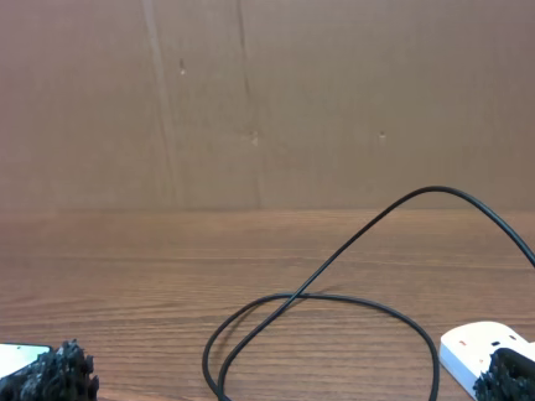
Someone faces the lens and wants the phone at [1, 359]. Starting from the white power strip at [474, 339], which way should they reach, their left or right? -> right
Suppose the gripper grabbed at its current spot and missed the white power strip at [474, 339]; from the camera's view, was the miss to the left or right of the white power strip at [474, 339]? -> left
